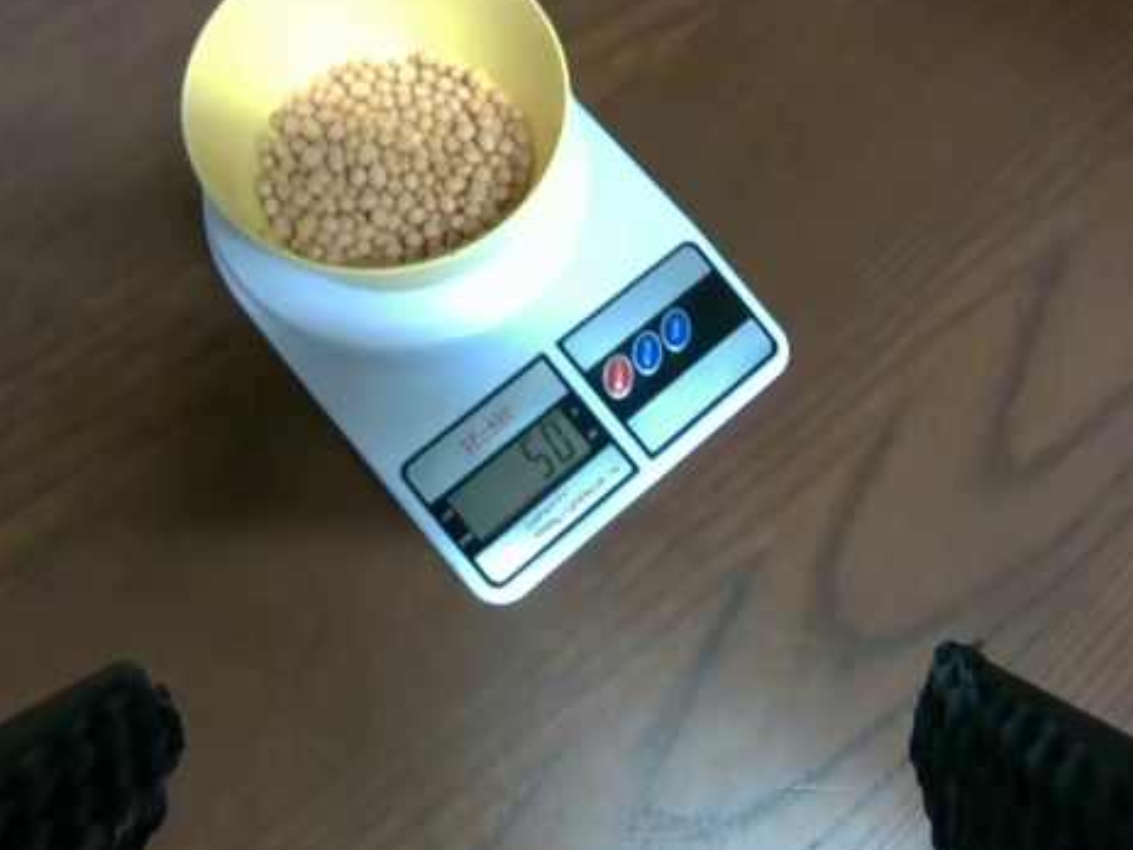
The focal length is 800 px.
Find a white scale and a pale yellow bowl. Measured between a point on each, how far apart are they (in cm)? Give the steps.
White scale: at (523, 401), depth: about 28.8 cm
Pale yellow bowl: at (284, 30), depth: about 26.7 cm
Offset in the image plane: about 14.9 cm
Depth offset = 28.8 - 26.7 = 2.1 cm
Distance = sqrt(offset in the image plane^2 + depth offset^2) = sqrt(14.9^2 + 2.1^2) = 15.0 cm
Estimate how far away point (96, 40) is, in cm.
33.8
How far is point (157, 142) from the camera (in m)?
0.33
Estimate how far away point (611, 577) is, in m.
0.29
